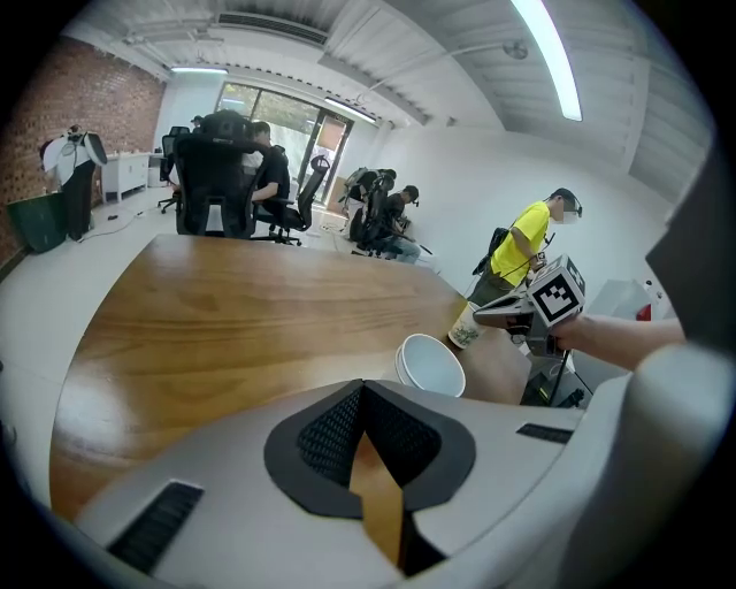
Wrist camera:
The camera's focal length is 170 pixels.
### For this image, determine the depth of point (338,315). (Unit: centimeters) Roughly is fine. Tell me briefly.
From the viewpoint of this photo, point (338,315) is 31 cm away.

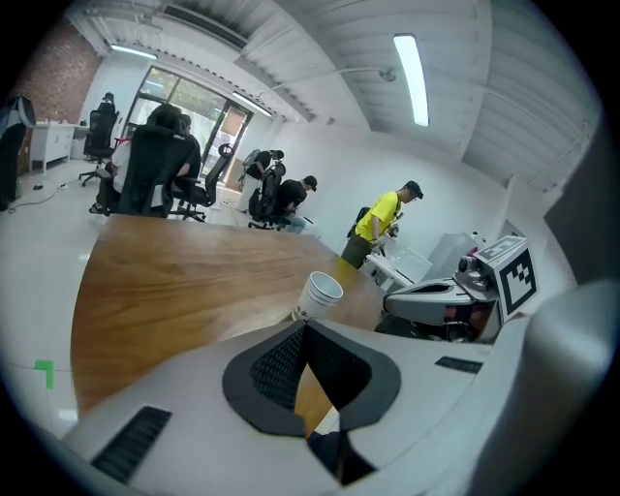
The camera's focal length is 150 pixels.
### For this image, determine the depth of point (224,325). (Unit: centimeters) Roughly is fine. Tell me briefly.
From the viewpoint of this photo, point (224,325) is 21 cm away.

